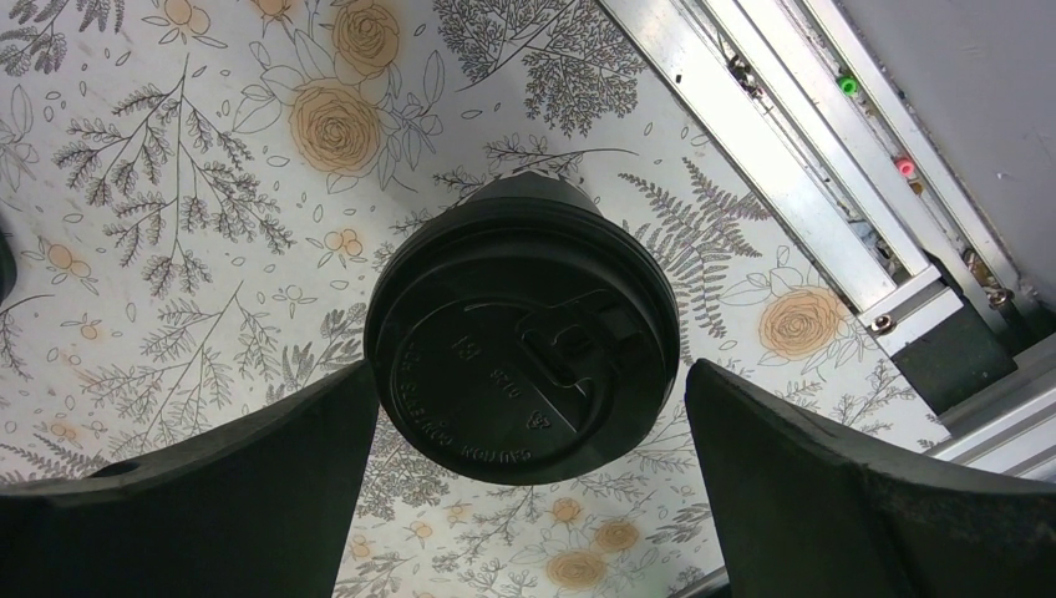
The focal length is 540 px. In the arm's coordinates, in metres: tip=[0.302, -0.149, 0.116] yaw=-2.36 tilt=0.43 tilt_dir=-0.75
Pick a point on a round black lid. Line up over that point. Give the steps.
Round black lid: at (522, 320)
Where the gripper would land: (530, 371)
Gap right in the image ≈ -0.001 m
Gap up in the image ≈ 0.018 m
Image right, in the arm's axes = (cos(yaw), sin(yaw)) = (cos(-2.36), sin(-2.36)) = (-0.710, -0.704)
Image up, in the arm's axes = (-sin(yaw), cos(yaw)) = (0.704, -0.710)
Move = gap right * image right + gap up * image up = -0.001 * (-0.710, -0.704) + 0.018 * (0.704, -0.710) = (0.013, -0.012) m
New position = tip + move = (0.302, -0.149) + (0.013, -0.012) = (0.315, -0.161) m
Length of the move = sqrt(0.013^2 + (-0.012)^2) = 0.018 m
Lined up before the move (within 0.02 m)? 0.018 < 0.02, so yes
